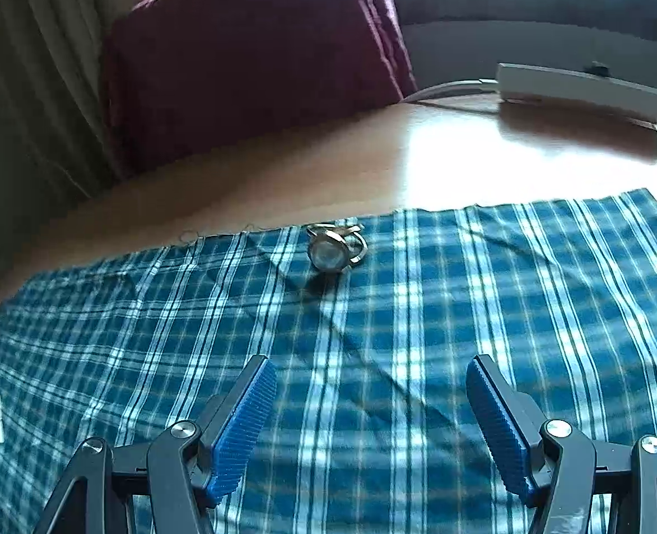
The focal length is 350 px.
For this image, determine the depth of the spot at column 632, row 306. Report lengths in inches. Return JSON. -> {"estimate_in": 4.7}
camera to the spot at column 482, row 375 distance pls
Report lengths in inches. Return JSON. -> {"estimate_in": 3.7}
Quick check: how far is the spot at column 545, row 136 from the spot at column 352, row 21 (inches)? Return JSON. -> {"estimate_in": 8.8}
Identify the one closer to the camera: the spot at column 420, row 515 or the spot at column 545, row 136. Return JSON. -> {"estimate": "spot at column 420, row 515"}
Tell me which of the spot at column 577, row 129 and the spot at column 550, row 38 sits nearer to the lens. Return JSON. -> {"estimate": "spot at column 577, row 129"}
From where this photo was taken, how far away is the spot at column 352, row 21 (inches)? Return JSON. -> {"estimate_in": 11.5}
